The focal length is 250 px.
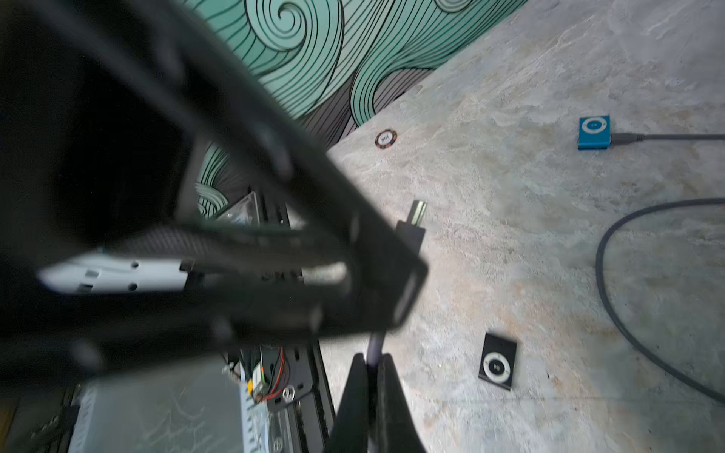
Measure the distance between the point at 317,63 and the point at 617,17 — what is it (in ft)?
1.511

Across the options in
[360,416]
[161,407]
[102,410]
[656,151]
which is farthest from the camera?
[102,410]

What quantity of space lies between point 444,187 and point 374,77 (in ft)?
0.870

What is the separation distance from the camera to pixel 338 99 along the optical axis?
1.609ft

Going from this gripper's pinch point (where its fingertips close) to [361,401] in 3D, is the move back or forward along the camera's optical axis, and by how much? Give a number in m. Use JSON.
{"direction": "back", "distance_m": 0.024}

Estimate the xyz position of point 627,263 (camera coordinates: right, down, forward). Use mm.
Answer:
(246, 35, 242)

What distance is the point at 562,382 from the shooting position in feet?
0.733

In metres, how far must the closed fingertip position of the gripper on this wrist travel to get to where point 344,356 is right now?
0.236

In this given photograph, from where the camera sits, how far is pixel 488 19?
19.09 inches

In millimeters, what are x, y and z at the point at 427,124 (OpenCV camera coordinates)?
(98, -155, 426)

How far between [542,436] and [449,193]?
24.9cm

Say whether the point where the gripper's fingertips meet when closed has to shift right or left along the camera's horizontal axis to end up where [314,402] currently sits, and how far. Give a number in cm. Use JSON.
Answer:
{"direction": "left", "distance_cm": 6.4}

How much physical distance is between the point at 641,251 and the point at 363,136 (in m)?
0.402

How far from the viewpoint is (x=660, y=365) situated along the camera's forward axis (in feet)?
0.669

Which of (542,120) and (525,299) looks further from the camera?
(542,120)

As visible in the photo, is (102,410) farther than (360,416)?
Yes

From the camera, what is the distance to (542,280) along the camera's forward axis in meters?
0.263

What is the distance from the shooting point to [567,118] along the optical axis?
0.334 metres

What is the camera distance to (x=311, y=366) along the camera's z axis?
12.33 inches

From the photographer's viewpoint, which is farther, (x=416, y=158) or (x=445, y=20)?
(x=445, y=20)

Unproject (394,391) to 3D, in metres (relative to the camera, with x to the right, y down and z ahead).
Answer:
(0.008, 0.046, 0.074)

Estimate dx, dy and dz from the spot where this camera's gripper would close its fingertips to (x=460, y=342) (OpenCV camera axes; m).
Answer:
(0.095, 0.066, 0.172)

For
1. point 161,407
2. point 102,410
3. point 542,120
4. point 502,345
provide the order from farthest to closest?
1. point 102,410
2. point 161,407
3. point 542,120
4. point 502,345

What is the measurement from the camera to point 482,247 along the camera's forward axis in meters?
0.301

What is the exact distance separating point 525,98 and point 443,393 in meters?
0.382

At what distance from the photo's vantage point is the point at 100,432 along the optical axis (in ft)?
1.330

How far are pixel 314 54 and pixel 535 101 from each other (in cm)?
35.1
